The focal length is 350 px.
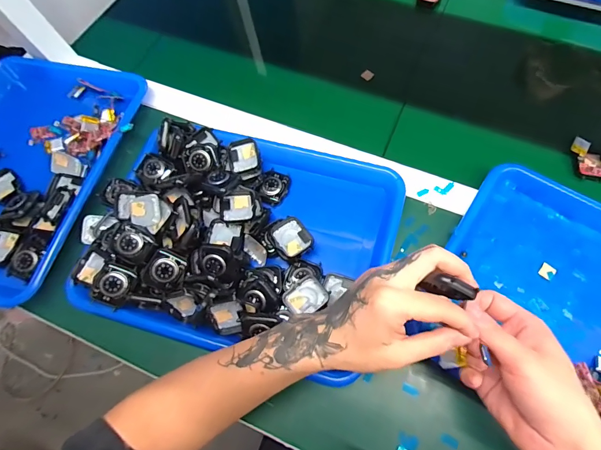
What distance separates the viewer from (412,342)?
25.7cm

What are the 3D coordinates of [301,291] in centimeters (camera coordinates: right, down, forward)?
(0.3, 7.2, 37.7)

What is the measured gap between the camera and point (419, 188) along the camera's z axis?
16.63 inches

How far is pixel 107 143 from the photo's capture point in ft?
1.544

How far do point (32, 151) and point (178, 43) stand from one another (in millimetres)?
400

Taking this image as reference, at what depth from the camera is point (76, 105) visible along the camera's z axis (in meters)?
0.539

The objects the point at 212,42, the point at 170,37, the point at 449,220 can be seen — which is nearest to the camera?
the point at 449,220

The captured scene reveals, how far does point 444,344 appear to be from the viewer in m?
0.255

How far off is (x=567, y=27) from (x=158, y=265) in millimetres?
729

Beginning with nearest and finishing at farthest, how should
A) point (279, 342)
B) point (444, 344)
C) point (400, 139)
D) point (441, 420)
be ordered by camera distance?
point (444, 344) → point (279, 342) → point (441, 420) → point (400, 139)

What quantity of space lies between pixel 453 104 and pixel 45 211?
0.655 metres

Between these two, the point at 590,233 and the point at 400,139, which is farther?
the point at 400,139

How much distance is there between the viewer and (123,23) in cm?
65.6

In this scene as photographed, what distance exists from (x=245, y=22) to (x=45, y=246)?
2.272ft

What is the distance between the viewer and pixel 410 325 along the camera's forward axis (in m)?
0.268

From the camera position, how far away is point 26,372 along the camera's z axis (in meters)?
1.137

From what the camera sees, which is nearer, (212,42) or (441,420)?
(441,420)

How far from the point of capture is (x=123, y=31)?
65.9cm

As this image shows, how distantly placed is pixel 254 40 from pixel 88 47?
0.422m

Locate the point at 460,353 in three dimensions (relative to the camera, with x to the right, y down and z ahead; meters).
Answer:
(0.128, 0.104, 0.266)

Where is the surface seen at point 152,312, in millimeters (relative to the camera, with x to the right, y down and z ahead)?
(-157, 95, 396)

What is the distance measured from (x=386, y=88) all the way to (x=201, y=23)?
1.442 ft

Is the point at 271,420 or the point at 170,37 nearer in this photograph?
the point at 271,420
